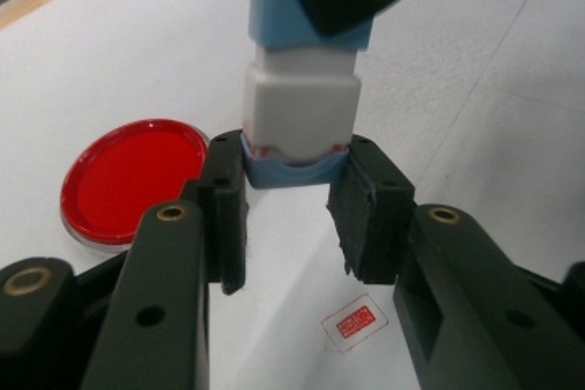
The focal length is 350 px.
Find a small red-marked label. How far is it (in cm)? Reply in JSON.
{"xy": [359, 319], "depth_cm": 13.3}
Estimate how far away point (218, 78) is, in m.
0.234
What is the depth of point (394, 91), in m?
0.202
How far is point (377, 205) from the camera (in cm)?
8.0
